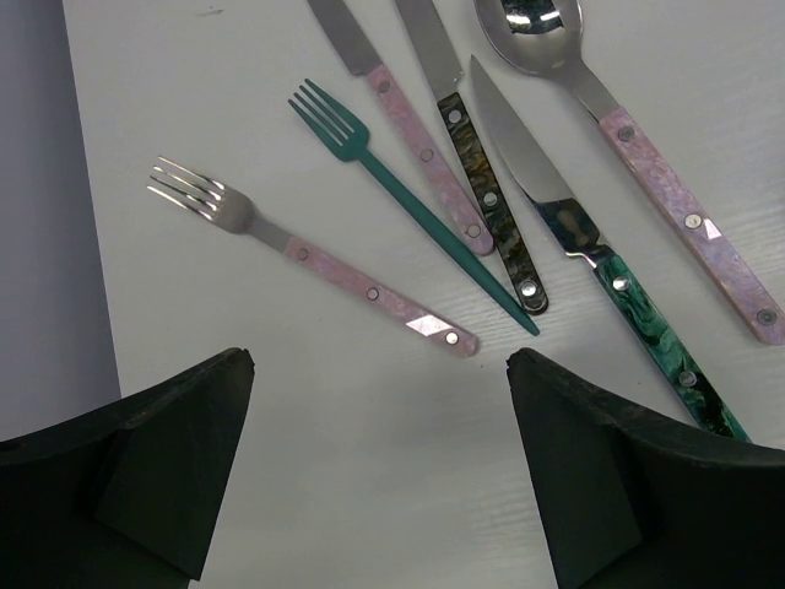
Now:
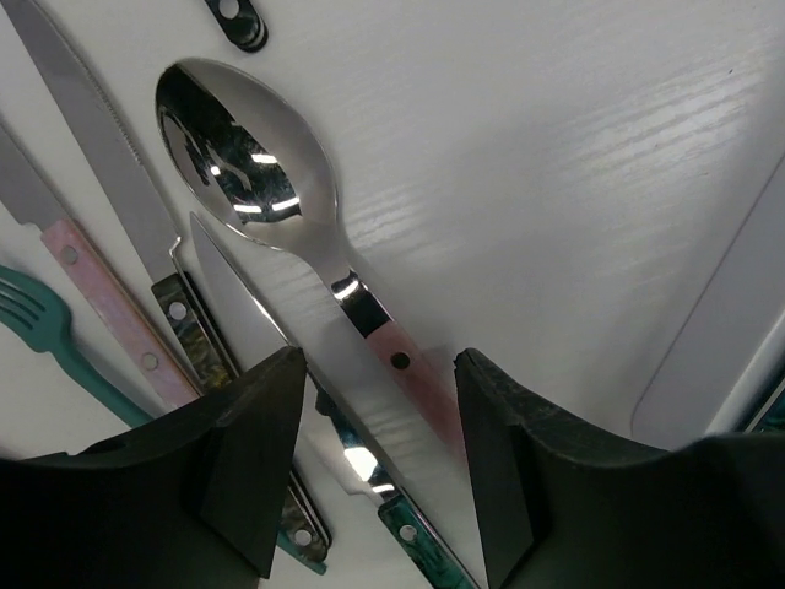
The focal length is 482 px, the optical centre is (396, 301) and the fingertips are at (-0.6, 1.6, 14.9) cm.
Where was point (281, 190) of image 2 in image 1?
[549, 8]
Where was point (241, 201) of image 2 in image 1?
[514, 12]
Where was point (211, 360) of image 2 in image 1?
[474, 150]
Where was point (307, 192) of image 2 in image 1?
[564, 10]
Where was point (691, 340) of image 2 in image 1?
out of view
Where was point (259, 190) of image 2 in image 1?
[529, 5]
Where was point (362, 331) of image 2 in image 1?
[596, 117]
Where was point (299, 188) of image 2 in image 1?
[559, 6]
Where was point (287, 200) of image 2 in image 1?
[551, 12]
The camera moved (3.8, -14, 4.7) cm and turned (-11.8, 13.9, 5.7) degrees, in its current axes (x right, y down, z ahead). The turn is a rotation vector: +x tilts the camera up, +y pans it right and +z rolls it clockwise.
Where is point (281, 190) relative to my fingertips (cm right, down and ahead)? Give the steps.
Same point in image 1: (549, 8)
Lens distortion: small
With the camera's turn undone = (549, 8) rotated by (11.8, -13.9, -5.7) degrees = (404, -143)
Disparity in y = -143 − 190 = -333 px
Pixels from centre = -143 − 301 = -444 px
Depth = (focal length × move down − pixels from centre × move ahead) / disparity = (482 × (-14) − (-444) × 4.7) / (-333) = (-6748 − (-2086.8)) / (-333) = -4661.2 / (-333) = 14.0 cm
Right of the camera = (x − centre x) × depth / focal length = (281 − 396) × 14.0 / 482 = -3.3 cm
Down from the camera = (y − centre y) × depth / focal length = (190 − 301) × 14.0 / 482 = -3.2 cm
From the fingertips = (right, down, depth) − fingertips = (-3.3, -3.2, 14.0) − (-0.6, 1.6, 14.9) = (-2.7, -4.8, -0.9) cm
Would the fingertips close on that exact spot? no
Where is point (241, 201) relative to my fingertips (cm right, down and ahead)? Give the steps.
Same point in image 1: (514, 12)
Lens distortion: small
With the camera's turn undone = (514, 12) rotated by (11.8, -13.9, -5.7) degrees = (365, -141)
Disparity in y = -141 − 201 = -342 px
Pixels from centre = -141 − 301 = -442 px
Depth = (focal length × move down − pixels from centre × move ahead) / disparity = (482 × (-14) − (-442) × 4.7) / (-342) = (-6748 − (-2077.4)) / (-342) = -4670.6 / (-342) = 13.7 cm
Right of the camera = (x − centre x) × depth / focal length = (241 − 396) × 13.7 / 482 = -4.4 cm
Down from the camera = (y − centre y) × depth / focal length = (201 − 301) × 13.7 / 482 = -2.8 cm
From the fingertips = (right, down, depth) − fingertips = (-4.4, -2.8, 13.7) − (-0.6, 1.6, 14.9) = (-3.8, -4.4, -1.2) cm
Would the fingertips close on that exact spot? no
